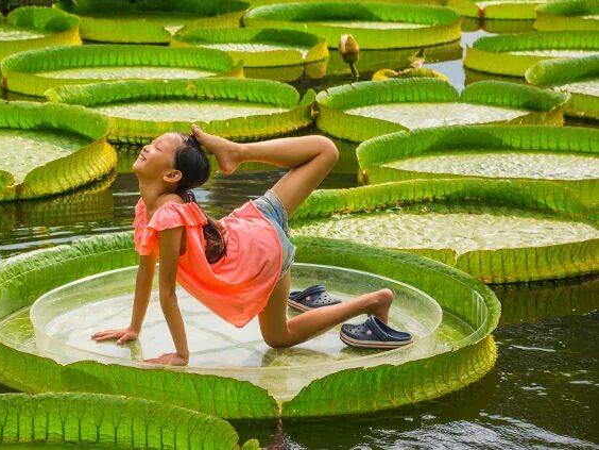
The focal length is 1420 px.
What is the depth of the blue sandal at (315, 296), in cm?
475.4
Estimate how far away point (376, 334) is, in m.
4.418
